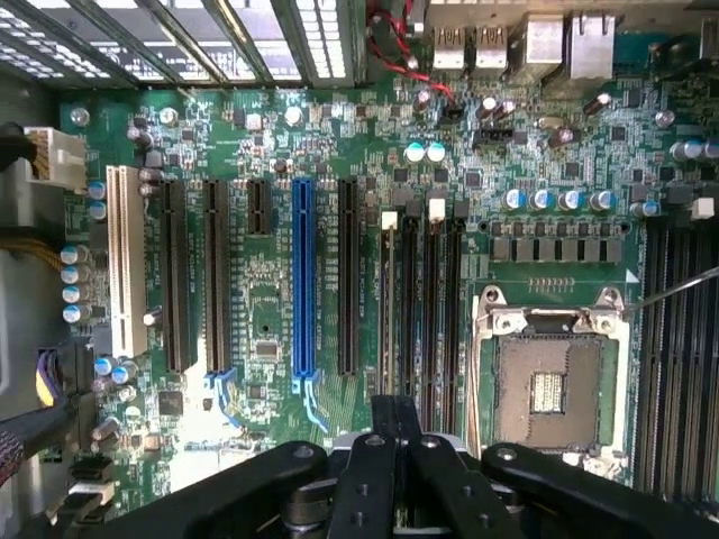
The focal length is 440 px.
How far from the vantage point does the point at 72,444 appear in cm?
19.9

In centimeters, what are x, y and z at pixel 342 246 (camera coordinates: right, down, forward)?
(-0.8, -1.3, 20.6)

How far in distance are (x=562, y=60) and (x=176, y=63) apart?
0.511 feet

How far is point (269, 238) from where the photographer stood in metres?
0.21

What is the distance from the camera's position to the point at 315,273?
20.7 cm

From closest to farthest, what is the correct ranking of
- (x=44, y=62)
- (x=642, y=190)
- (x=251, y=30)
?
(x=251, y=30) → (x=44, y=62) → (x=642, y=190)

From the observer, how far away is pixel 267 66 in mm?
182

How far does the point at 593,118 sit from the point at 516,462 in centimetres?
16.9

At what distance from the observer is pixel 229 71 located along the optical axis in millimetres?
186

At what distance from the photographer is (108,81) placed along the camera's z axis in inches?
7.66

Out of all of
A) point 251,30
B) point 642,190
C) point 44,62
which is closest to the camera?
point 251,30

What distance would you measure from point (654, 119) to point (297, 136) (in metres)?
0.17

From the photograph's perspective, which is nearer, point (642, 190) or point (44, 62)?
point (44, 62)

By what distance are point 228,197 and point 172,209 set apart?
0.084ft

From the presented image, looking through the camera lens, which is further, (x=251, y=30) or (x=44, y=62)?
(x=44, y=62)

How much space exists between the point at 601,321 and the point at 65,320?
0.835 ft

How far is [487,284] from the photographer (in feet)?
0.68

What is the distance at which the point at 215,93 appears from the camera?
0.20 metres

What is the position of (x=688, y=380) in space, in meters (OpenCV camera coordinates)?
(0.158, 0.051, 0.209)

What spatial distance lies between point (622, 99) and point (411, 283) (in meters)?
0.13

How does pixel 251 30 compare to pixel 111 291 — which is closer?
pixel 251 30

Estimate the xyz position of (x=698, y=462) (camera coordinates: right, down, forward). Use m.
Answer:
(0.164, 0.091, 0.211)

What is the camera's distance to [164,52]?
0.17 metres
